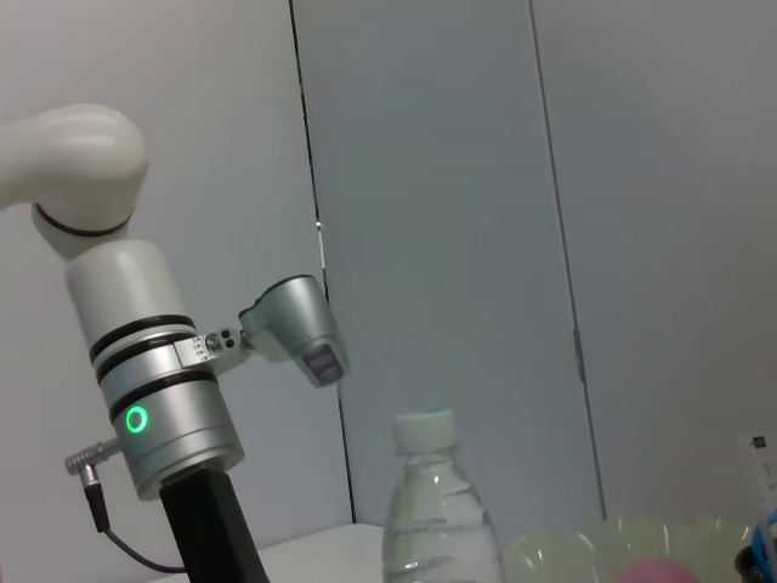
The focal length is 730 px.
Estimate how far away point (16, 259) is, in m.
0.76
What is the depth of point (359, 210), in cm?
88.9
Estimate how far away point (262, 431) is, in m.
0.89
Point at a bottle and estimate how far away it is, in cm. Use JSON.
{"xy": [438, 533], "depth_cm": 34.9}
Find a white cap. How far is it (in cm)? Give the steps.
Pixel: (419, 431)
Edges: (395, 435), (455, 429)
Size in the image = sqrt((455 - 395)^2 + (435 - 429)^2) = 60 px
Real size: about 3.0 cm
Depth = focal length * real size / size in the image = 730 * 3.0 / 60 = 36.5 cm
